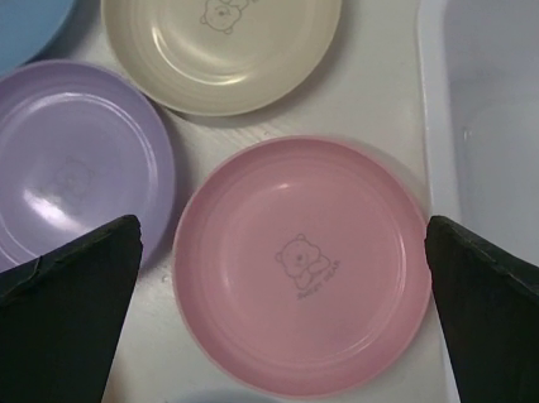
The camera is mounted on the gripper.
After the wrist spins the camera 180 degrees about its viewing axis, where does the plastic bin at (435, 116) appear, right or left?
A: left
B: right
A: left
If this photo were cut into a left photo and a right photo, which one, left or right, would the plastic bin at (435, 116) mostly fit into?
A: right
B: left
A: right
